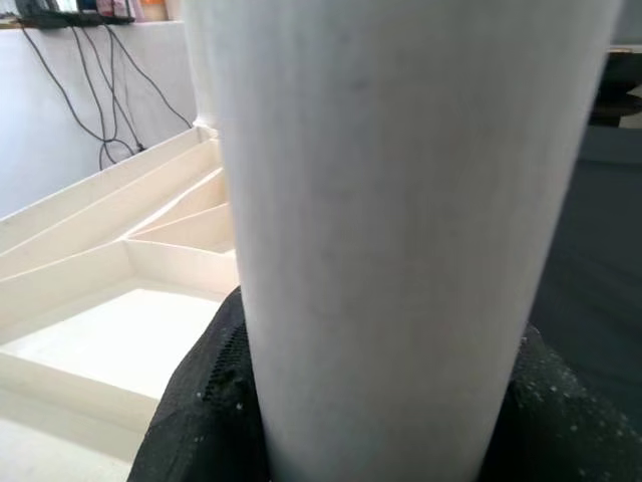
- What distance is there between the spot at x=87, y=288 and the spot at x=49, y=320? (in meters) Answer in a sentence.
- The distance from the spot at x=87, y=288 to the spot at x=49, y=320 is 0.03 meters.
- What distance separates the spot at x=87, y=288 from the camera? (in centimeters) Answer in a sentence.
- The spot at x=87, y=288 appears at a camera distance of 27 centimeters.
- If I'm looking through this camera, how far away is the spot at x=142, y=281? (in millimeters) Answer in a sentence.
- Looking through the camera, the spot at x=142, y=281 is about 276 millimeters away.
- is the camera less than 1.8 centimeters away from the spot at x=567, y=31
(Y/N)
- N
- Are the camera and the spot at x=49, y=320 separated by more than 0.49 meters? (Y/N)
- N
